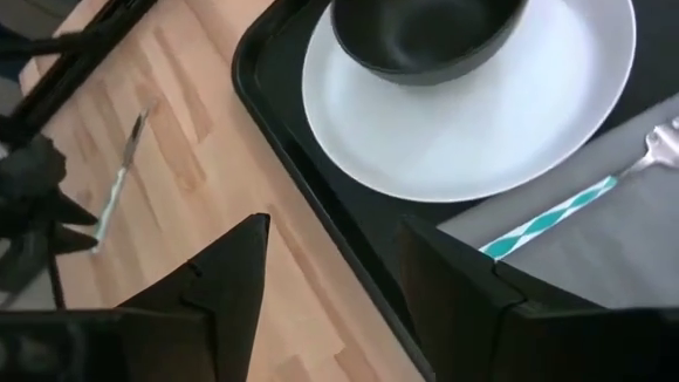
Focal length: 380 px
[request] With 21 cm more along my pointing direction, would I still be short of the teal-handled fork at column 563, row 213? Answer yes or no.
[reply] No.
[request] Sideways distance, fingertips to the teal-handled fork at column 563, row 213 in cm?
[reply] 17.1 to the right
